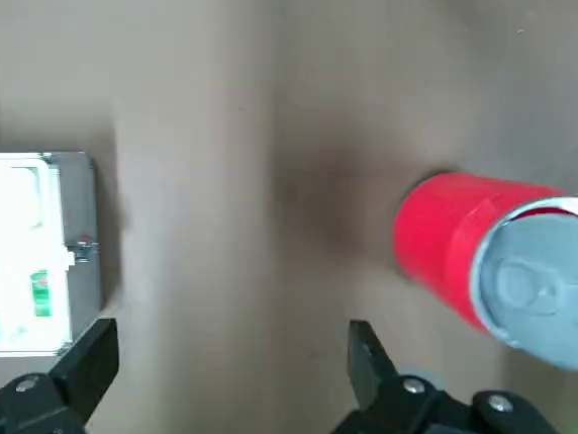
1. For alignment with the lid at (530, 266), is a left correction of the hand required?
no
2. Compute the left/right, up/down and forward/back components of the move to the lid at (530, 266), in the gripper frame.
right 27.5 cm; down 4.5 cm; forward 22.9 cm
